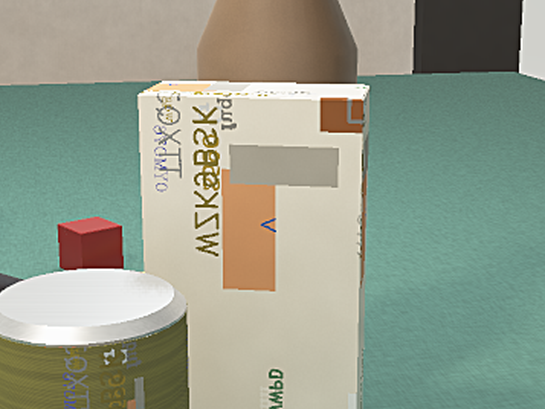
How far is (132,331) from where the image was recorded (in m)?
0.320

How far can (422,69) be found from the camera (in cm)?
294.4

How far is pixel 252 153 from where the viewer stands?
399 millimetres

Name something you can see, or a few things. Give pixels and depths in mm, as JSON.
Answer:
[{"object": "box", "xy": [264, 284], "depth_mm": 411}, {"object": "block", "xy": [90, 244], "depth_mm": 745}]

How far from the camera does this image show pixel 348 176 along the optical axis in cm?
39.5

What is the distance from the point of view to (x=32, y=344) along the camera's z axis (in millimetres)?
315

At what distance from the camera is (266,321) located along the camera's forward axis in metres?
0.415

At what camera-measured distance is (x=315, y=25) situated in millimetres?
462
